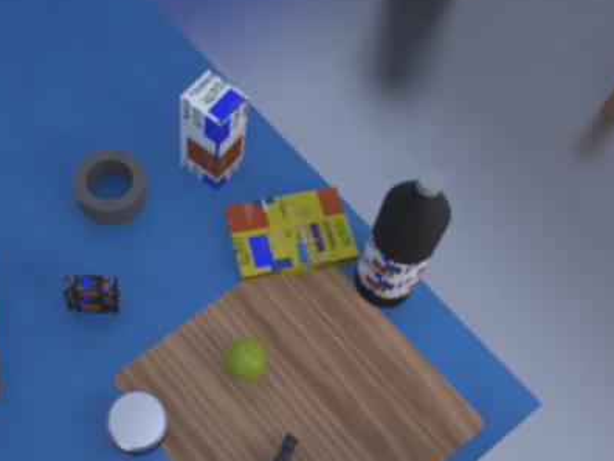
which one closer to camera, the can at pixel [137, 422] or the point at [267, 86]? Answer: Comparing the can at pixel [137, 422] with the point at [267, 86], the nearer to the camera is the can at pixel [137, 422].
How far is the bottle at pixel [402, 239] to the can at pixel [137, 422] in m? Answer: The distance from the bottle at pixel [402, 239] to the can at pixel [137, 422] is 0.44m.
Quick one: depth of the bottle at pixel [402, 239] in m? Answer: Along the camera's viewing axis, the bottle at pixel [402, 239] is 1.18m out.
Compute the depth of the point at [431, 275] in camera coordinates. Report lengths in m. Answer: Relative to the camera, the point at [431, 275] sits at a depth of 2.32m.
